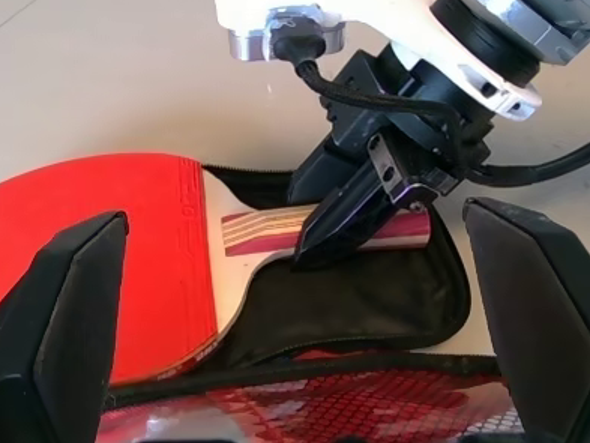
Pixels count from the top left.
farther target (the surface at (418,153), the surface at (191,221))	the surface at (191,221)
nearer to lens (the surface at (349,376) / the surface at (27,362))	the surface at (27,362)
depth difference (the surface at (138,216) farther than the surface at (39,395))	8.5 inches
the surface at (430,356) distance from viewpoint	9.6 inches
